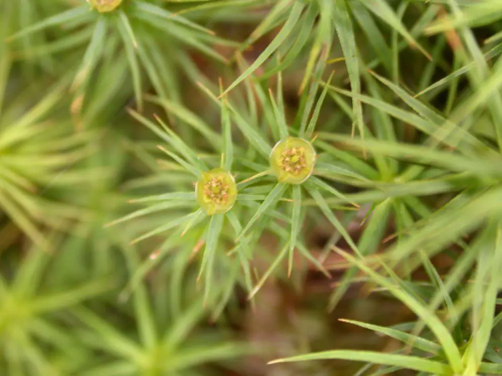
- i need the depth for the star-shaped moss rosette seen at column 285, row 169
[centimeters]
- 5.1 centimeters
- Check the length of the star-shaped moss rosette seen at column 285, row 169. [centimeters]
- 1.4 centimeters
